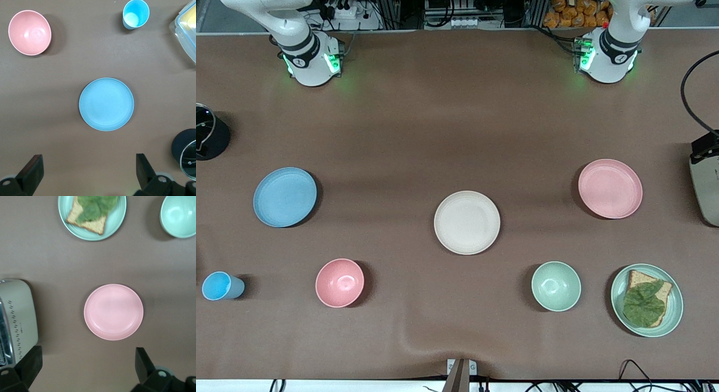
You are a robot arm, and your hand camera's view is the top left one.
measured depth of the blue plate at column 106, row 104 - 59.2 cm
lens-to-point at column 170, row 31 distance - 53.7 cm
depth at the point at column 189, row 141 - 53.9 cm
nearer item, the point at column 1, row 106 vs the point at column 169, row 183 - the point at column 169, row 183
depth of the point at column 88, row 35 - 55.0 cm
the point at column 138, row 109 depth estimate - 59.8 cm
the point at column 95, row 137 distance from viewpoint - 62.6 cm
